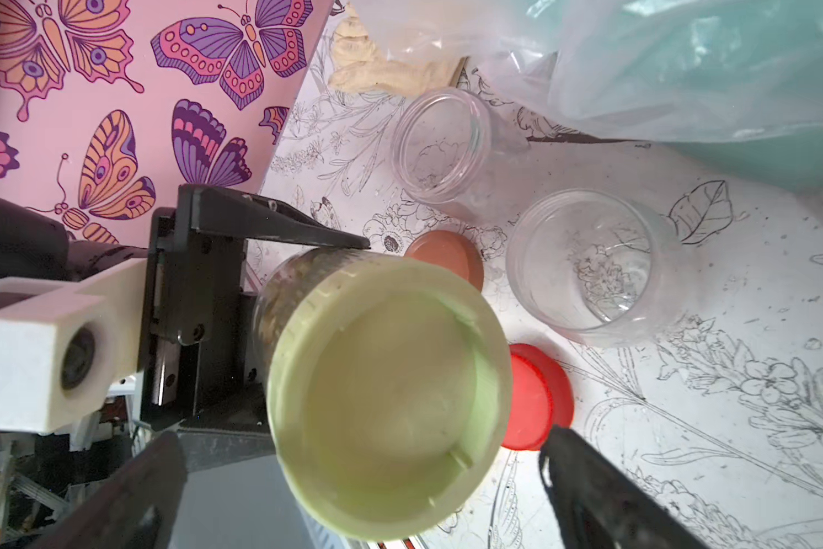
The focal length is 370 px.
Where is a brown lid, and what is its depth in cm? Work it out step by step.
Pixel: (444, 249)
Endpoints: (417, 238), (483, 269)
Size in the image = √((483 - 417)² + (269 - 238)²) = 73 px
Actual size ≈ 6.9 cm
Depth = focal length × actual size / size in the image = 370 × 6.9 / 73 = 35.0 cm
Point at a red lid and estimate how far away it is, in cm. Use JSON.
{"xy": [543, 400], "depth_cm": 25.8}
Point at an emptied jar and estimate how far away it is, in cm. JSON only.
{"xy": [458, 156], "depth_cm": 25.8}
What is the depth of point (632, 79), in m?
0.109
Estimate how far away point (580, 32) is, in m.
0.107
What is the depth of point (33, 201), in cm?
56.1
